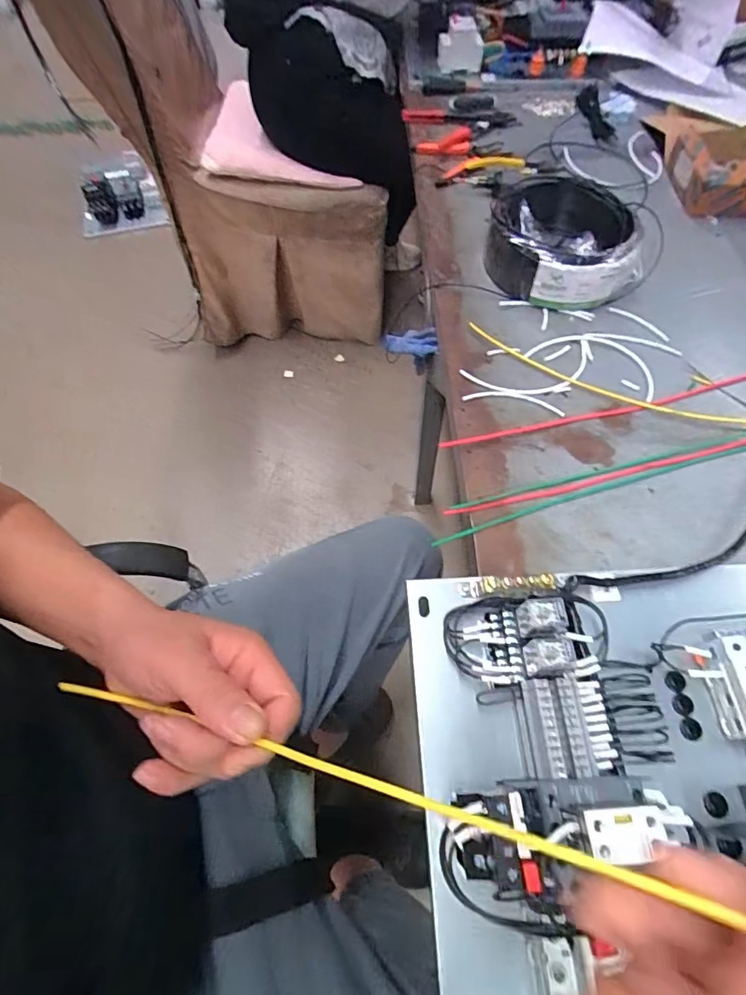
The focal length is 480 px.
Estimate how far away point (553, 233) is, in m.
0.618
